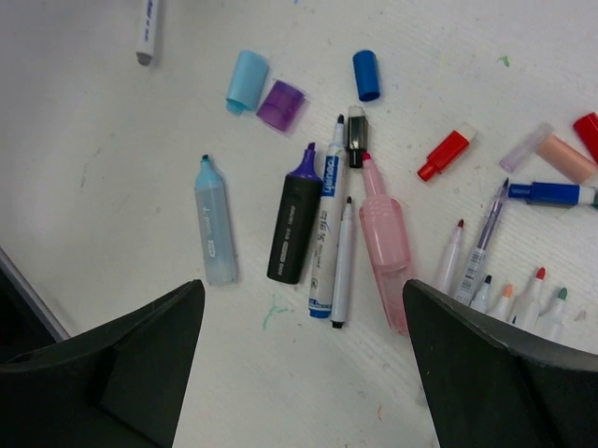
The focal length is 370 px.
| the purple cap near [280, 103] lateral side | left |
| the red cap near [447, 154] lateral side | right |
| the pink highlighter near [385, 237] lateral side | right |
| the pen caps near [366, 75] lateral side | right |
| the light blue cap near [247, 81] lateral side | left |
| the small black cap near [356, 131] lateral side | right |
